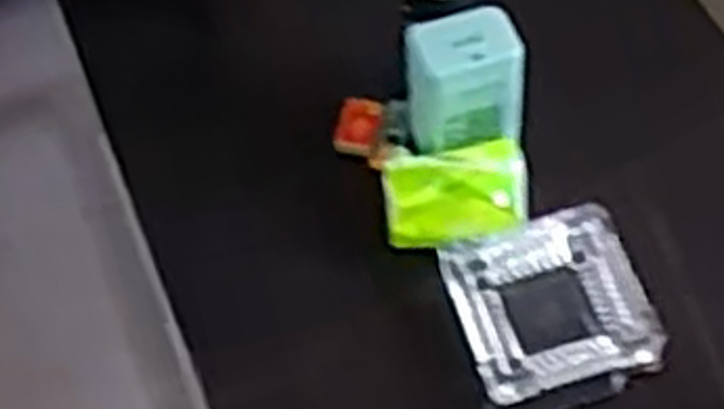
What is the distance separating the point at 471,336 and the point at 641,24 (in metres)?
0.329

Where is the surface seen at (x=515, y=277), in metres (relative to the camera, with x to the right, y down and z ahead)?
(0.135, 0.065, 1.184)

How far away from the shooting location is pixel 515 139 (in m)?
1.205

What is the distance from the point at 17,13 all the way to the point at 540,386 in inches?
46.85

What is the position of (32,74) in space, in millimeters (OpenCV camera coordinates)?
(-479, -189, 1997)

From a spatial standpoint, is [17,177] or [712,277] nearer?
[712,277]

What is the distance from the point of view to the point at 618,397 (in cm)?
110.4

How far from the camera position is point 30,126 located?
1.888m

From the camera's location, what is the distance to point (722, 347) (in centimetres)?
112.1

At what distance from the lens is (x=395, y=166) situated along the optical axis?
119.0 centimetres

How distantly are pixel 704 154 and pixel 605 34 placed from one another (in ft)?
0.488

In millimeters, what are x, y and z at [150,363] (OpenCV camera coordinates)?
(-253, 190, 1614)

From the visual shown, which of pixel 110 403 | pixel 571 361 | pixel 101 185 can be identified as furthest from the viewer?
pixel 101 185

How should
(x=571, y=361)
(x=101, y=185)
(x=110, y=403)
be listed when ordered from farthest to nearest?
(x=101, y=185) > (x=110, y=403) > (x=571, y=361)

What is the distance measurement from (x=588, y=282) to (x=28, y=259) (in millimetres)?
842

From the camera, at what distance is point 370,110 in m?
1.300

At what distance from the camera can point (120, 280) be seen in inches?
66.21

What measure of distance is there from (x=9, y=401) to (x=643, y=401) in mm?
872

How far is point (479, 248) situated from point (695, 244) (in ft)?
0.618

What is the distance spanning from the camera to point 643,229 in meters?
1.187

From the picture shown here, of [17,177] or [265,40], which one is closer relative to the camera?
[265,40]

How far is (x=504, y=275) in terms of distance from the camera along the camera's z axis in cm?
118.2
